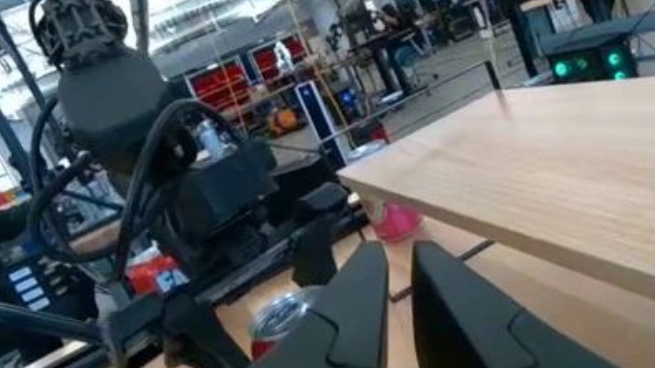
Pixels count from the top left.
Of the spot at pixel (529, 300) and the spot at pixel (533, 176), the lower depth value goes to the spot at pixel (533, 176).
The estimated depth of the shelf near (616, 158) from the camera is 26.7 cm.
Measured from the camera, the farther of the spot at pixel (281, 70) and the spot at pixel (511, 194) is the spot at pixel (281, 70).
The image puts the spot at pixel (637, 219) at a depth of 20.5 cm.
The straight-line distance between the spot at pixel (281, 70) and the shelf near (616, 158) is 438.3 cm.
The camera is separated from the spot at pixel (390, 0) by 453.7 cm.
The spot at pixel (446, 154) is at a depth of 40.1 cm.
A string stretched from the spot at pixel (533, 176) to the spot at pixel (446, 154) would measure 11.4 cm.
